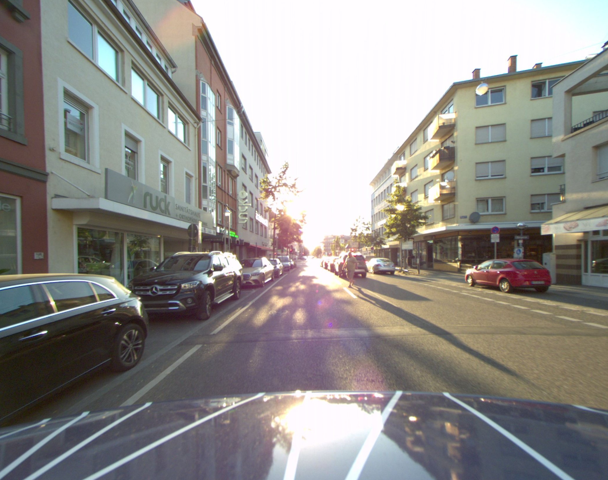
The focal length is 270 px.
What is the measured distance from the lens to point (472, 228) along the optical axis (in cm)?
2111

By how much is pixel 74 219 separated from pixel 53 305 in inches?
247

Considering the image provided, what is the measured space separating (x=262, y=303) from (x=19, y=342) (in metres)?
7.12

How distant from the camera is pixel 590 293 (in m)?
10.9

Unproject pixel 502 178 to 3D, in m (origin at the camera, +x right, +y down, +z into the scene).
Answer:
(16.59, -5.08, 22.29)

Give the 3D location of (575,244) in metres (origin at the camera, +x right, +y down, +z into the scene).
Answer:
(13.34, 0.26, 12.80)

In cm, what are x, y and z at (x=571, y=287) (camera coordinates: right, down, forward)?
(1320, 235, 1269)

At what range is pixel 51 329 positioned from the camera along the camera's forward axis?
9.30ft

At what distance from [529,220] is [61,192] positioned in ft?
94.5

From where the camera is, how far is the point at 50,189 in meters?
7.40

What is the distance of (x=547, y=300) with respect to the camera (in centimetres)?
964

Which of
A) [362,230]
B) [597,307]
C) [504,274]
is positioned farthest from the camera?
[362,230]

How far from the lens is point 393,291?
37.7 feet

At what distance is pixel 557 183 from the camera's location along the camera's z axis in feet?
69.4

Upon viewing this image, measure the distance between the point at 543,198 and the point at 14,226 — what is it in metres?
30.3

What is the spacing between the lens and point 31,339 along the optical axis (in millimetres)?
2585

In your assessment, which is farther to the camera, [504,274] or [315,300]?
[504,274]

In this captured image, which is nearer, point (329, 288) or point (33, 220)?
point (33, 220)

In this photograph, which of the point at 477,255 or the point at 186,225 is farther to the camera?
the point at 477,255

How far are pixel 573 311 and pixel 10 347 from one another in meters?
12.3

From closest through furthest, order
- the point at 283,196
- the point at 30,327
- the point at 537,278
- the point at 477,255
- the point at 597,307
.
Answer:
the point at 30,327, the point at 597,307, the point at 537,278, the point at 283,196, the point at 477,255

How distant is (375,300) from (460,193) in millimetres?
18740

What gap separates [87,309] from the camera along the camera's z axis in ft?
11.9
